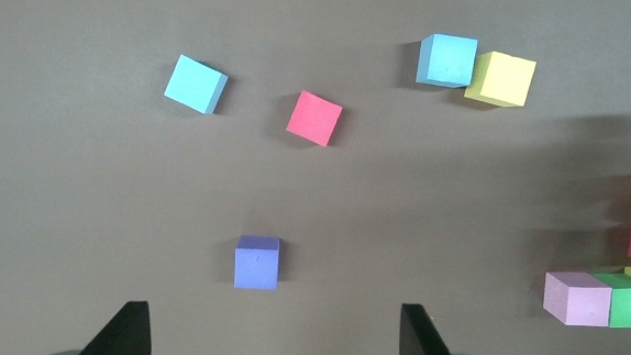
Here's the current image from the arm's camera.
What's the left-right separation from the fingertips to the light blue cube at pixel column 257, row 251?
Answer:
For the light blue cube at pixel column 257, row 251: 5.2cm to the left.
What forward advance puts the fingertips level with the light blue cube at pixel column 257, row 251?
Answer:
Approx. 43.1cm.
